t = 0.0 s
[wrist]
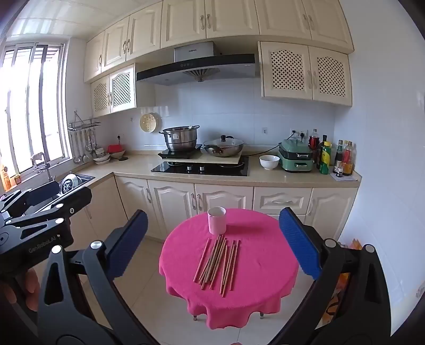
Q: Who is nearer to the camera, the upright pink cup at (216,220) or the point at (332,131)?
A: Closer: the upright pink cup at (216,220)
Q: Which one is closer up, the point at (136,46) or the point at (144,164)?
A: The point at (136,46), I think.
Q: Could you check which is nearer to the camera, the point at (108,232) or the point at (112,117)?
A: I'd say the point at (108,232).
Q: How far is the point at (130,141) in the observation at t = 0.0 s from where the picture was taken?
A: Approximately 1.85m.
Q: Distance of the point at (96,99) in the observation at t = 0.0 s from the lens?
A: That's 1.42m.
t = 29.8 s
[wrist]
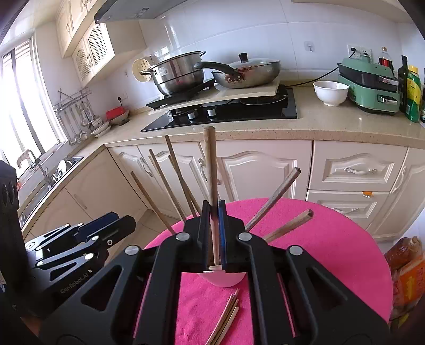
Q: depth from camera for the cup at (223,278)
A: Close to 0.20m.
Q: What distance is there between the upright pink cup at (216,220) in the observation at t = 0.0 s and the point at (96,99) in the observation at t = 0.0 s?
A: My estimate is 1.83m.
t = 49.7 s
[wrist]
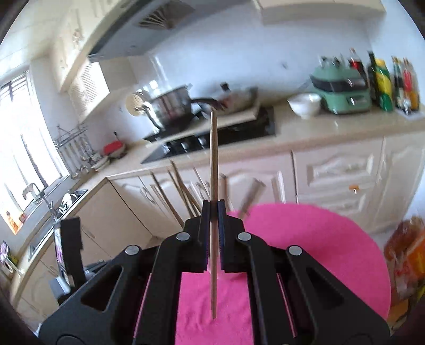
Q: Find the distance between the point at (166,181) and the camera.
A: 0.83m or so.
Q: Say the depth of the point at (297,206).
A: It's about 0.38m away.
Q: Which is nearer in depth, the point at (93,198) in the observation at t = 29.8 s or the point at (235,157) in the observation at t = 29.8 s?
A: The point at (235,157) in the observation at t = 29.8 s, I think.
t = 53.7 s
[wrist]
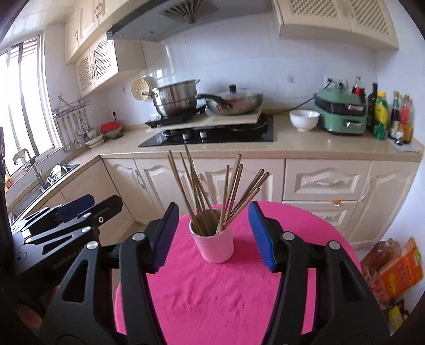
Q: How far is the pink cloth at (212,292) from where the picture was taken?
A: 0.26m, roughly.
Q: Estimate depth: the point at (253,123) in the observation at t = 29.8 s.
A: 0.52m.
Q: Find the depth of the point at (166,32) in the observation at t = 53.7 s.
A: Around 0.88m.
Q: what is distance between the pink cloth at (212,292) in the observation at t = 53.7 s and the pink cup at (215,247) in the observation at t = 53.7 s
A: Just about 0.11m.
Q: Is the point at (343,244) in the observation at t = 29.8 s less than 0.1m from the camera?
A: No
